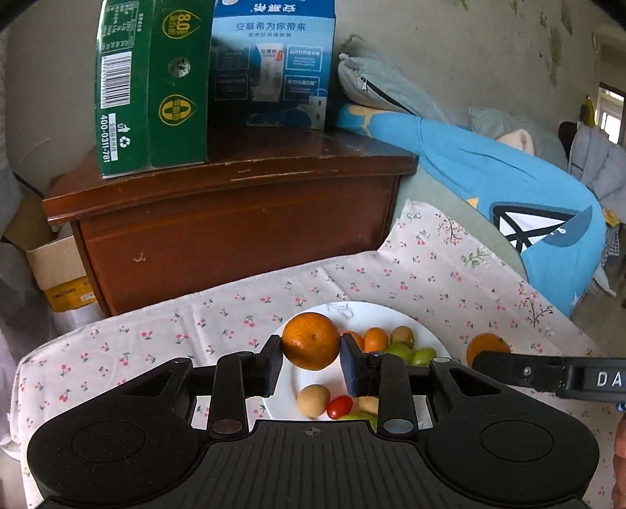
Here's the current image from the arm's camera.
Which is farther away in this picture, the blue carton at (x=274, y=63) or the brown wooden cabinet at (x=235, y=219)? The blue carton is more distant.
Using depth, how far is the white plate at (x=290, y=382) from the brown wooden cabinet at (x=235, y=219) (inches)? 7 in or so.
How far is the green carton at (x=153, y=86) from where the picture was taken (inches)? Approximately 8 in.
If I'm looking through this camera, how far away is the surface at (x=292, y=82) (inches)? 18 in or so.
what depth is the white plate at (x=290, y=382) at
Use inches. Around 10 in.
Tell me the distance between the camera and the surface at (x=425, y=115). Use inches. 17 in or so.
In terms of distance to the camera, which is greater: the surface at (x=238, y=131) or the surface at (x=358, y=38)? The surface at (x=358, y=38), it's more distant.
